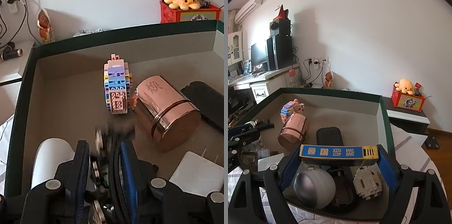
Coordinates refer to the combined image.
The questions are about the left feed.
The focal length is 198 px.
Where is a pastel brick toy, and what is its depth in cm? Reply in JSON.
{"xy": [117, 90], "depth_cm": 17.4}
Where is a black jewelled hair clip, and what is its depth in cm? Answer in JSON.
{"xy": [103, 192], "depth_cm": 10.0}
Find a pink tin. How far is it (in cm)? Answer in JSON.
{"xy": [166, 115], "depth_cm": 14.6}
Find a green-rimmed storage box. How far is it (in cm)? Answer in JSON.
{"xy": [25, 98], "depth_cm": 17.5}
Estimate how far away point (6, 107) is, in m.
0.933
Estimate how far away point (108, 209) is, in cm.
9.3
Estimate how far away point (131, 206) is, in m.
0.072
